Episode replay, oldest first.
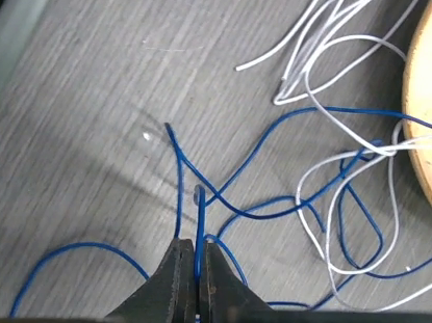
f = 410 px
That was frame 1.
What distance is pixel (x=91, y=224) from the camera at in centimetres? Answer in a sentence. It's 17 cm away.
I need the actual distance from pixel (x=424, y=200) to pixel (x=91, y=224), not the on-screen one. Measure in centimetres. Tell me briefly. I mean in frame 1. About 20 cm apart.
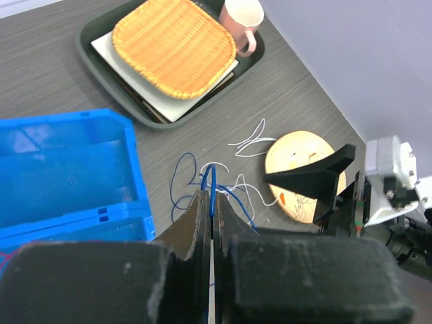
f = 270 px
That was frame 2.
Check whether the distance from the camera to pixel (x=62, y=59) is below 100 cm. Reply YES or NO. YES.
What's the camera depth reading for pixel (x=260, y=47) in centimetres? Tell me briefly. Depth: 58 cm.
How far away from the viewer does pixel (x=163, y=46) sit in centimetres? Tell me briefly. 50 cm from the camera.
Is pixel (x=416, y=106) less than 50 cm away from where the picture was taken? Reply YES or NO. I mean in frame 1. YES.
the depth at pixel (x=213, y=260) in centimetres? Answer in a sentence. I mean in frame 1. Its depth is about 11 cm.
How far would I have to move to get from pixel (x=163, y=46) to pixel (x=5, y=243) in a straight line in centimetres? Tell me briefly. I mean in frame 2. 40 cm
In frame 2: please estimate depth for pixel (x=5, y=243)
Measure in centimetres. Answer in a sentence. Pixel (x=5, y=243) sits about 31 cm away.
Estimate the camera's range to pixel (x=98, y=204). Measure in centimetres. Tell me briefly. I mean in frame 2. 45 cm.
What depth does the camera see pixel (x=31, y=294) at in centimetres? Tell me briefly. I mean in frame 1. 17 cm.
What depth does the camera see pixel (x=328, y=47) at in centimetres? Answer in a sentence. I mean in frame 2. It's roughly 65 cm from the lens.
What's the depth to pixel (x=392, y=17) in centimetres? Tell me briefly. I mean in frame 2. Estimated at 53 cm.
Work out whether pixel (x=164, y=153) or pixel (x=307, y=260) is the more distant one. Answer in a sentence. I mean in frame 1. Pixel (x=307, y=260) is the more distant one.
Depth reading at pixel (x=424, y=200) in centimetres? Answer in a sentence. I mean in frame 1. I'd estimate 26 cm.
